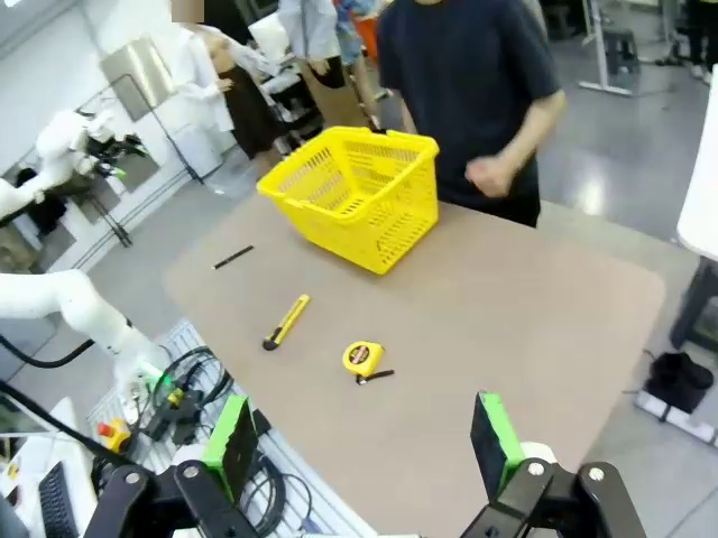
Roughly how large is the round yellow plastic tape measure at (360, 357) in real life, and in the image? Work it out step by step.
Actual size ≈ 5.9 cm
Opposite edges: (355, 373), (367, 341)
Apparent size = √((367 - 355)² + (373 - 341)²) = 34 px
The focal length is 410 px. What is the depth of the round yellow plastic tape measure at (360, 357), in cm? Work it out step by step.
Distance from the camera = focal length · actual size / apparent size = 410 · 5.9 / 34 = 71.1 cm
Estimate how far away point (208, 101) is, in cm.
213.7
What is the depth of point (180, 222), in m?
3.583
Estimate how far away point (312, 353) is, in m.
0.750
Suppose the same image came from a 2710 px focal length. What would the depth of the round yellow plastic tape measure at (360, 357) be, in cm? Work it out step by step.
Distance from the camera = focal length · actual size / apparent size = 2710 · 5.9 / 34 = 470.3 cm
